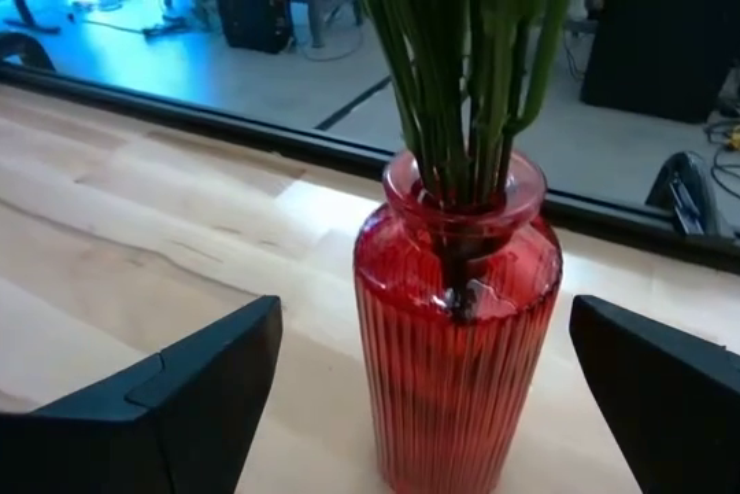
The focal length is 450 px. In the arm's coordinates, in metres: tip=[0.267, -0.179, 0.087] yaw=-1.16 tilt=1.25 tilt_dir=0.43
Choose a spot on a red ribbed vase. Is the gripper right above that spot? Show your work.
Red ribbed vase: at (455, 342)
Going straight down, the gripper lands at: (438, 318)
Error right in the picture ≈ 0.004 m
Error up in the picture ≈ -0.011 m
Picture right, in the arm's axes = (cos(yaw), sin(yaw)) = (cos(-1.16), sin(-1.16)) = (0.399, -0.917)
Picture up, in the arm's axes = (-sin(yaw), cos(yaw)) = (0.917, 0.399)
Move = error right · picture right + error up · picture up = 0.004 · (0.399, -0.917) + (-0.011) · (0.917, 0.399) = (-0.008, -0.008) m
Target = tip + move = (0.267, -0.179) + (-0.008, -0.008) = (0.259, -0.187) m
Length of the move = √((-0.008)² + (-0.008)²) = 0.011 m
Lined up (within 0.02 m)? 0.011 < 0.02, so yes
